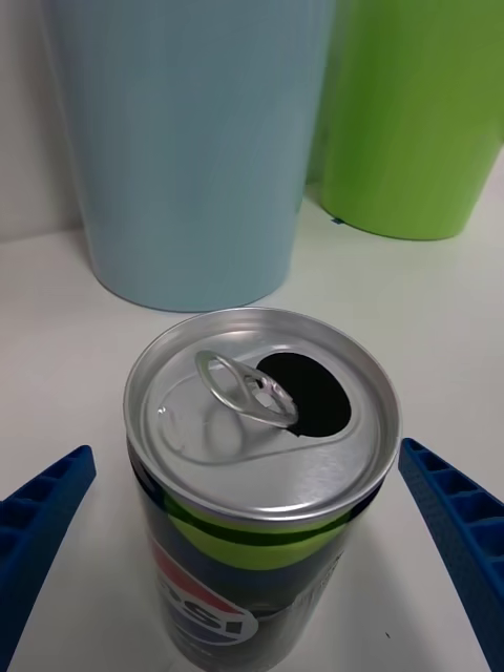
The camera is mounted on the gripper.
Q1. How far from the camera would you say the aluminum can near [261, 477] is in cm? Tell me briefly.
A1. The estimated depth of the aluminum can near [261, 477] from the camera is 6.8 centimetres.

Q2. Work out which of pixel [368, 243] and pixel [263, 230] is closer to the camera. Tell me briefly.
A2. Between pixel [368, 243] and pixel [263, 230], the one closer to the camera is pixel [263, 230].

Q3. How much depth separates pixel [370, 540] from pixel [384, 29] in cm? Tell me briefly.
A3. With pixel [370, 540] set to zero depth, pixel [384, 29] sits at 13.7 centimetres.

Q4. Depth reading at pixel [463, 269] in cm? Tell me briefly.
A4. The z-distance from the camera to pixel [463, 269] is 33.7 centimetres.

Q5. Camera distance of pixel [285, 488] in cm? Tell me briefly.
A5. The depth of pixel [285, 488] is 6.7 centimetres.

Q6. So how far away from us is pixel [54, 243] in this picture in cm? Tell me briefly.
A6. Pixel [54, 243] sits 32.4 centimetres from the camera.

